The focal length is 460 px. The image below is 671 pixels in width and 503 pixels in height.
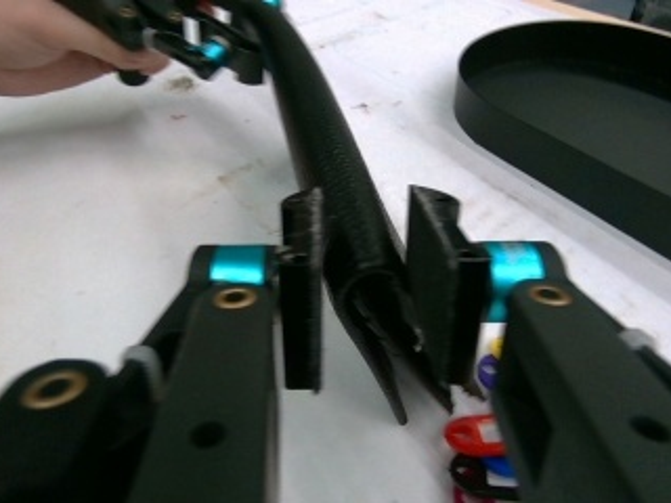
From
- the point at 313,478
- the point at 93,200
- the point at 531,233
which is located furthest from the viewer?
the point at 93,200

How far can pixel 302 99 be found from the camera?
0.574ft

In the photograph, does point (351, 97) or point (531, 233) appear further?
point (351, 97)

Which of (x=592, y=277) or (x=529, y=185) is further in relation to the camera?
(x=529, y=185)

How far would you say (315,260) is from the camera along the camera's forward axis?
0.279 ft

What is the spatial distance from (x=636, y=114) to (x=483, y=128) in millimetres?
112

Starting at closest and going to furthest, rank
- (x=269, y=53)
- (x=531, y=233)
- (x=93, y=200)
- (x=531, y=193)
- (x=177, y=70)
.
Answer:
(x=269, y=53) → (x=531, y=233) → (x=531, y=193) → (x=93, y=200) → (x=177, y=70)

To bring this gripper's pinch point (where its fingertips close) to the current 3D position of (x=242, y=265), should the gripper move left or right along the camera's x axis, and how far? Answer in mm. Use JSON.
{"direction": "left", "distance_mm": 25}

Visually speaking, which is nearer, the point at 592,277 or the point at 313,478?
the point at 313,478

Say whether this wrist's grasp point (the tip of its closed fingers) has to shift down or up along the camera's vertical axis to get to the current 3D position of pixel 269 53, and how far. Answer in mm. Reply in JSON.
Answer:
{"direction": "up", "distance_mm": 96}

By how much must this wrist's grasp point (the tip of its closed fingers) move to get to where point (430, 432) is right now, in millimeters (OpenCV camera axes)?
(27, 59, 53)

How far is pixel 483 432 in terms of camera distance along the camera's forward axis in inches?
6.12

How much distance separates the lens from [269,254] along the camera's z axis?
8.9 centimetres

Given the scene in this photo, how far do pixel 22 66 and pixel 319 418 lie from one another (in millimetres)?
259

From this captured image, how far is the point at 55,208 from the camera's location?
0.884 feet

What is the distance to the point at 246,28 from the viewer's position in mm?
231

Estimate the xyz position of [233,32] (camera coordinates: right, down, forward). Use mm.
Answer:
(-50, -107, 222)

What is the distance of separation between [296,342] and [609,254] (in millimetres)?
191

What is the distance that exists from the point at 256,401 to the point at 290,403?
0.130m

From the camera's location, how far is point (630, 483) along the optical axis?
0.044 m

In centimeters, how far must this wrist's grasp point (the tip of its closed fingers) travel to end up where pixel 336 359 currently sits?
8.6

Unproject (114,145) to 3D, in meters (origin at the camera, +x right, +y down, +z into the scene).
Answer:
(-0.154, -0.074, 0.315)

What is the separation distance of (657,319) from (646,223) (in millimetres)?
49

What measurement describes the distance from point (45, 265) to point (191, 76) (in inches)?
8.45

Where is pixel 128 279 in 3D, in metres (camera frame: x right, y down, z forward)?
(-0.103, 0.014, 0.226)

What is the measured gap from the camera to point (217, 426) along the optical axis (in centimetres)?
5.0

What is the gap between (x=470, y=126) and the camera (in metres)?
0.290
